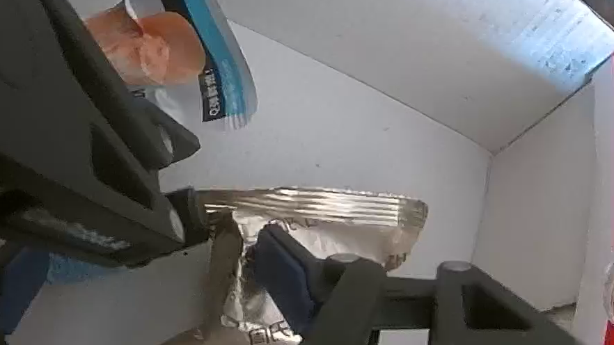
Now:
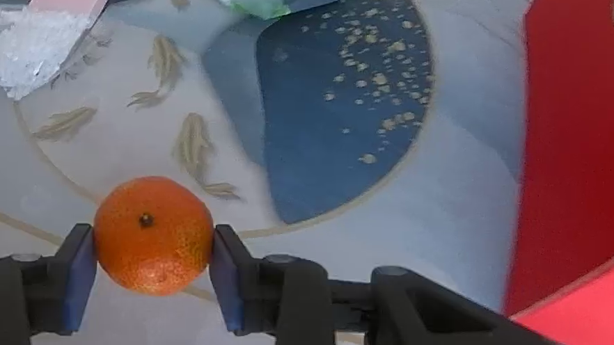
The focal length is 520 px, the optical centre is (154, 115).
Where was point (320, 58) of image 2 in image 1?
out of view
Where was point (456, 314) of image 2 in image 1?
on the gripper
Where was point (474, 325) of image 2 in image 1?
on the gripper
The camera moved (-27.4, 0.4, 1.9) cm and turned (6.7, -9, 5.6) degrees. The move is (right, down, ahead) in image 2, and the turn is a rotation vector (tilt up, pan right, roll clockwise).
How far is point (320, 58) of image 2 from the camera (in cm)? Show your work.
Same point in image 1: out of view, so can't triangulate
Depth by eye ~ 27.4 cm
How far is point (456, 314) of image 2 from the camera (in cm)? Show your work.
Same point in image 1: it moves with the camera, so can't triangulate
Depth by eye ~ 7.1 cm
